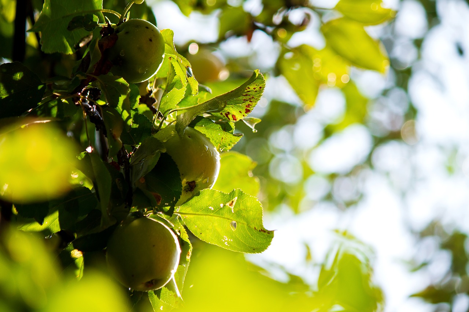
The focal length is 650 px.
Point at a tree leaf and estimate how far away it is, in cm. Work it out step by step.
Pixel: (227, 220)
Endpoints: (183, 205), (273, 236)
Size in the image = sqrt((273 - 183)^2 + (236 - 205)^2) = 95 px
True size: about 7.7 cm
Depth = focal length * true size / size in the image = 650 * 7.7 / 95 = 52.7 cm
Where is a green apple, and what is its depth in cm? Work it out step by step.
Pixel: (191, 160)
Endpoints: (173, 124), (205, 188)
Size in the image = sqrt((205 - 173)^2 + (188 - 124)^2) = 72 px
True size: about 5.5 cm
Depth = focal length * true size / size in the image = 650 * 5.5 / 72 = 49.7 cm
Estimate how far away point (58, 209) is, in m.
0.481
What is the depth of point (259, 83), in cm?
49.4
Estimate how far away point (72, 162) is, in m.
0.469
